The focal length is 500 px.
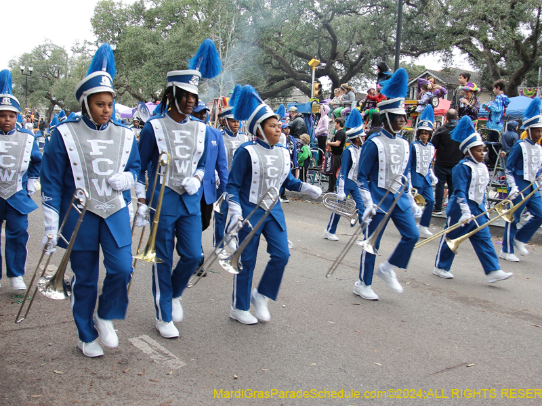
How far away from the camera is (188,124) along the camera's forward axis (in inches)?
162

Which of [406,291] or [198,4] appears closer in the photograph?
[406,291]

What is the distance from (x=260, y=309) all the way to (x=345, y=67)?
105 ft

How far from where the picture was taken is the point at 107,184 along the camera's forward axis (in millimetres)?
3474

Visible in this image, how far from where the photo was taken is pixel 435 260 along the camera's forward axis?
6.99 meters

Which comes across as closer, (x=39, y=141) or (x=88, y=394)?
(x=88, y=394)

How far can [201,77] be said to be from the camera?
434 centimetres

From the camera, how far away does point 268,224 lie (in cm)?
425

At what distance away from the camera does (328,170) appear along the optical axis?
1302 centimetres

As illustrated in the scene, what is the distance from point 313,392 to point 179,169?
1.98 metres

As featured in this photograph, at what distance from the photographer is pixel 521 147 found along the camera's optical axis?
7289 mm

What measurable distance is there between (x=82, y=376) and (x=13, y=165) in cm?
274

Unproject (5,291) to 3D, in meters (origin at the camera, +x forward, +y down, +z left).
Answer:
(5.11, 0.90, 2.71)

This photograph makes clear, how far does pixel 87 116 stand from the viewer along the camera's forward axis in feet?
11.5

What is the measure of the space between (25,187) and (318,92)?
46.3 ft

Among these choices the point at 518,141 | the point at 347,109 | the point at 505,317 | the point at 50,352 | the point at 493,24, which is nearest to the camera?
the point at 50,352

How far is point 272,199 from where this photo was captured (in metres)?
4.20

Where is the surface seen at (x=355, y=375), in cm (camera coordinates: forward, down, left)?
(343, 117, -57)

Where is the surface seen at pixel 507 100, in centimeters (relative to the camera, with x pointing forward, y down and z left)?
(1151, -234, -540)

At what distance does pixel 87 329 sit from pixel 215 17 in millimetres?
31699

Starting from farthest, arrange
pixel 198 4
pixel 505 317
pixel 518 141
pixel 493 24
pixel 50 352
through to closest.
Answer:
1. pixel 198 4
2. pixel 493 24
3. pixel 518 141
4. pixel 505 317
5. pixel 50 352

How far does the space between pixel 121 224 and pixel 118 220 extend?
1.3 inches

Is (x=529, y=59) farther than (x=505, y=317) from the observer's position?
Yes
